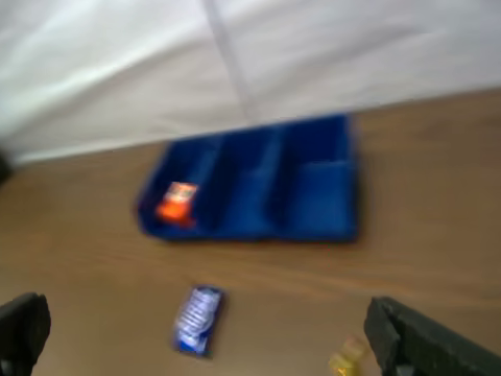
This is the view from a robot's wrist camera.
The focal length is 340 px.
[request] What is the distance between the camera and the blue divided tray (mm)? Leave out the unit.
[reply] 506
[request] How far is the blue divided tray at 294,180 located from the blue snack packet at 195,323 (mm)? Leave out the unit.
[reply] 248
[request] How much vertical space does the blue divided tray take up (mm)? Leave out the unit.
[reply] 83
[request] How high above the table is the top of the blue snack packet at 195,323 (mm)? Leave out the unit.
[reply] 26
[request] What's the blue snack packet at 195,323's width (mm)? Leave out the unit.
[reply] 42
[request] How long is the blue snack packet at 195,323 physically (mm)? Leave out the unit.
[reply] 77
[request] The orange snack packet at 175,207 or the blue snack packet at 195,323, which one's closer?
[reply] blue snack packet
